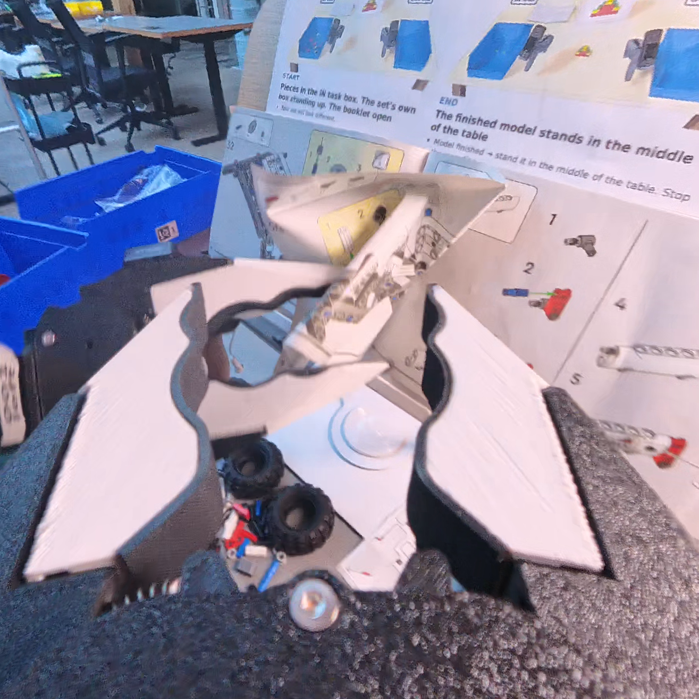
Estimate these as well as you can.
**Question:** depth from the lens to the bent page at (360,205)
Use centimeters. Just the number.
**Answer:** 20.1

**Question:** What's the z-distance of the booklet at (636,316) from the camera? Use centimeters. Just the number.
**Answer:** 19.0

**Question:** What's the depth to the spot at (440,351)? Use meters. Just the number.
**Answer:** 0.104

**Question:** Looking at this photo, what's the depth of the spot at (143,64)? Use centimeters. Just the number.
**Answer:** 341.2

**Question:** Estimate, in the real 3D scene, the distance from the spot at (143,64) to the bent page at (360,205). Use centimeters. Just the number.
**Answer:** 436.7

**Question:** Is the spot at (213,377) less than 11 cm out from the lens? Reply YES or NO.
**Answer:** NO

